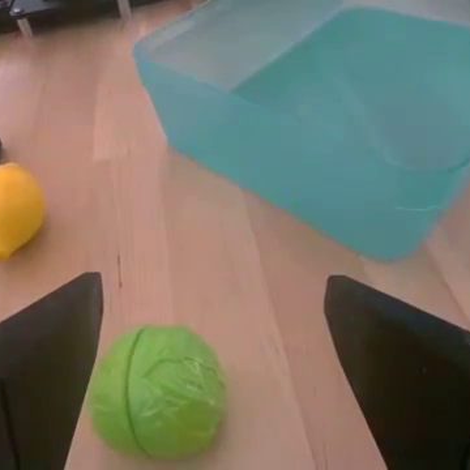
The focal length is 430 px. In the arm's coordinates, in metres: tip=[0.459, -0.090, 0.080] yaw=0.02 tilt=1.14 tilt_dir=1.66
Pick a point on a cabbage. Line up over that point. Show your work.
Cabbage: pixel (156, 389)
Going straight down, the gripper lands at: (235, 427)
Error right in the picture ≈ -0.025 m
Error up in the picture ≈ 0.000 m
Picture right, in the arm's axes = (cos(yaw), sin(yaw)) = (cos(0.02), sin(0.02)) = (1.000, 0.020)
Picture up, in the arm's axes = (-sin(yaw), cos(yaw)) = (-0.020, 1.000)
Move = error right * picture right + error up * picture up = -0.025 * (1.000, 0.020) + 0.000 * (-0.020, 1.000) = (-0.025, -0.001) m
Target = tip + move = (0.459, -0.090) + (-0.025, -0.001) = (0.434, -0.091) m
Length of the move = sqrt((-0.025)^2 + (-0.001)^2) = 0.025 m
Already lined up (within 0.02 m)? 0.025 >= 0.02, so no
